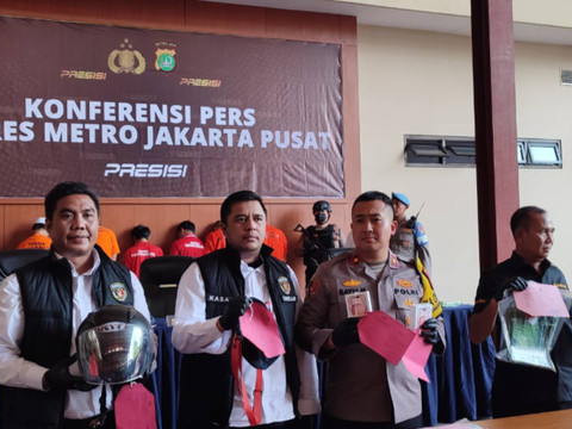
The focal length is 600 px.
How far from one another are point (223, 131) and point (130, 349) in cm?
569

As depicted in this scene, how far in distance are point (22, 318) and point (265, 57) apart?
6.01 meters

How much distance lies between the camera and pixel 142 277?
13.6ft

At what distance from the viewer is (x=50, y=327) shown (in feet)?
5.47

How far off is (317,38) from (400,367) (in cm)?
612

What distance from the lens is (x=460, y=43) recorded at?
836cm

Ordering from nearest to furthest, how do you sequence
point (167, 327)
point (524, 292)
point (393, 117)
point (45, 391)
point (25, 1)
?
1. point (45, 391)
2. point (524, 292)
3. point (167, 327)
4. point (25, 1)
5. point (393, 117)

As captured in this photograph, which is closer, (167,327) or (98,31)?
(167,327)

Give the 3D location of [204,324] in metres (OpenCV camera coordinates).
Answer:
(-0.25, 0.34, 1.87)

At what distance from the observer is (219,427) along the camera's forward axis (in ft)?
6.29

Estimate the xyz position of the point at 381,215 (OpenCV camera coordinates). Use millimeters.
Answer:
(326, 2, 2048)

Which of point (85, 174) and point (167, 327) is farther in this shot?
point (85, 174)

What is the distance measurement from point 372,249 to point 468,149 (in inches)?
262

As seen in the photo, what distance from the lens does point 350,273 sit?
209 centimetres

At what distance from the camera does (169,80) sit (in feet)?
22.5

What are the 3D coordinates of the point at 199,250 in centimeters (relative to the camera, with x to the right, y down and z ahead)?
(-94, 40, 655)

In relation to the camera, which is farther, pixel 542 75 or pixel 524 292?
pixel 542 75

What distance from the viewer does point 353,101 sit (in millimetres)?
7643

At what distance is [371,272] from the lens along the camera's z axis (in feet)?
6.82

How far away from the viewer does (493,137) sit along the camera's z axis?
3.87 meters

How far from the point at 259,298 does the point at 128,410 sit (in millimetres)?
590

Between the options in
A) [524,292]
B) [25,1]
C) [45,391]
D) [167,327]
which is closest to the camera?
[45,391]

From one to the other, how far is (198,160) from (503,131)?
390cm
